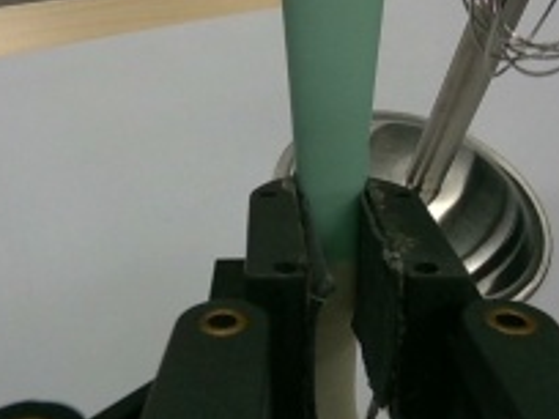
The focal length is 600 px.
What's the distance from my viewpoint to the spatula at 332,34? (in meters) Tell me briefly.
=> Depth: 0.079 m.
How far into the scene is the spot at 141,56, counting from the camera? (in meters) Tell me briefly.
=> Around 0.378 m.
Which is the more distant of the spot at 67,379 and the spot at 305,124? Answer in a sentence.
=> The more distant is the spot at 67,379.
